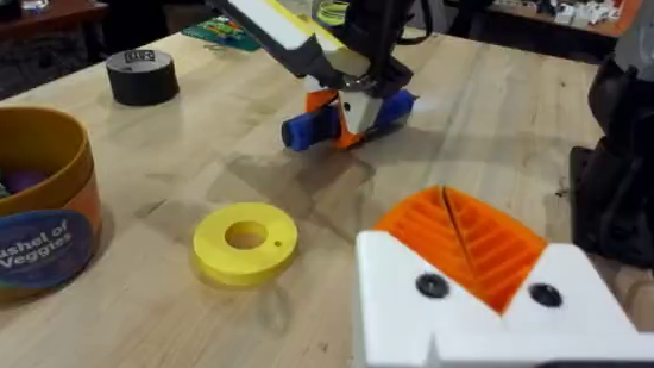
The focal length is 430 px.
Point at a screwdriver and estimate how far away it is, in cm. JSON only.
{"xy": [315, 126], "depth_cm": 48.4}
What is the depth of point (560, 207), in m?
0.468
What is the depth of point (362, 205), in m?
0.445
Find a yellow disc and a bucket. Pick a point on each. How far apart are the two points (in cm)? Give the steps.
Yellow disc: at (245, 242), depth ≈ 38.4 cm
Bucket: at (25, 217), depth ≈ 27.9 cm
Difference in the image plane ≈ 12.4 cm
Depth difference = 38.4 − 27.9 = 10.5 cm
Straight-line distance = √(difference in the image plane² + depth difference²) = √(12.4² + 10.5²) = 16.2 cm
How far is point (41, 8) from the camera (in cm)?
118.7
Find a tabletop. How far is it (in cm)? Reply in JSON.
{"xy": [138, 316], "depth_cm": 31.9}
